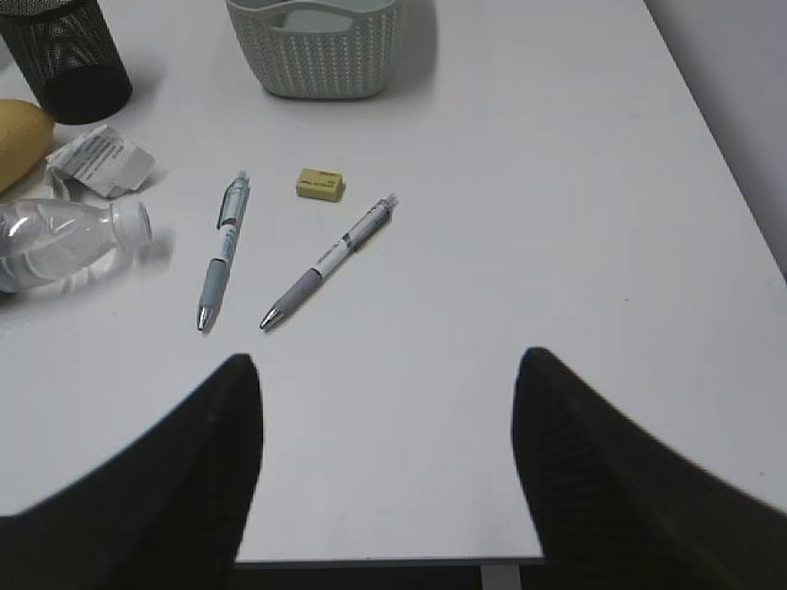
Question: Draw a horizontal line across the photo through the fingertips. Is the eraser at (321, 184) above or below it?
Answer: above

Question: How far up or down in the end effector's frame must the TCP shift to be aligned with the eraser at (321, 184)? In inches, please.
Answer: down: 2.3 in

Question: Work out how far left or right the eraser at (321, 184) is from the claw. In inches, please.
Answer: left: 1.8 in

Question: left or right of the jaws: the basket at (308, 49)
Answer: left

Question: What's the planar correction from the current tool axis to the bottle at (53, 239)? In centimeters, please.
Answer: left: 21.1 cm, down: 6.9 cm

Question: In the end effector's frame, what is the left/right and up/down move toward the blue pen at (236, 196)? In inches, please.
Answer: left: 4.3 in, down: 2.5 in

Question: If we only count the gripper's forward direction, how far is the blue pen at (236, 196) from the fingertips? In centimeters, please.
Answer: roughly 34.5 cm

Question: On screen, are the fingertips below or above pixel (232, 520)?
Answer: above

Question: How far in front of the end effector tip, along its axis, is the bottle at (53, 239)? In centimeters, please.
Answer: roughly 27.0 cm

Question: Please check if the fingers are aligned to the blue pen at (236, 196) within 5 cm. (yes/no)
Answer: no

